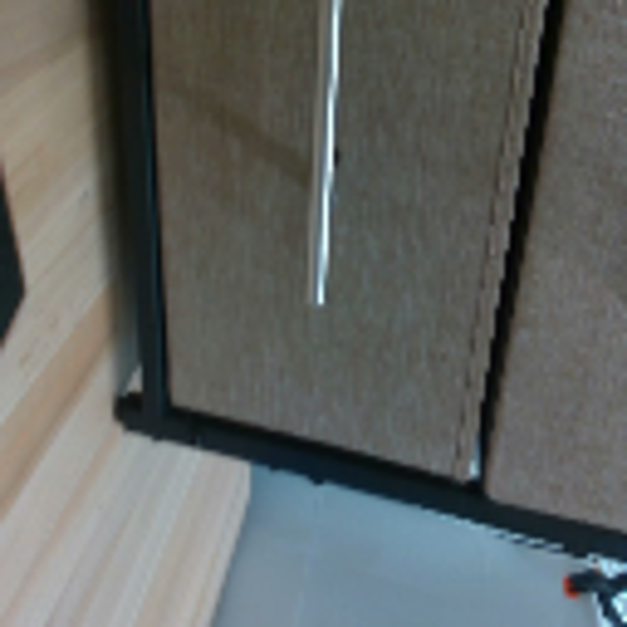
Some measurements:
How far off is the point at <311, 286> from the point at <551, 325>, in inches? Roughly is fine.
Approximately 5 inches.

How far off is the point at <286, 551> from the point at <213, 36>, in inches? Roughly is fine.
Approximately 24 inches.

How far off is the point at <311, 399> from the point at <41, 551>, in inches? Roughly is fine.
Approximately 6 inches.

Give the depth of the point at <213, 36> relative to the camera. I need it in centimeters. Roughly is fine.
Approximately 31 centimeters.

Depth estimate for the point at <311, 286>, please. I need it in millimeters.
Approximately 304 millimeters.

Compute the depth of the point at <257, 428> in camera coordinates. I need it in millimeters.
Approximately 385 millimeters.

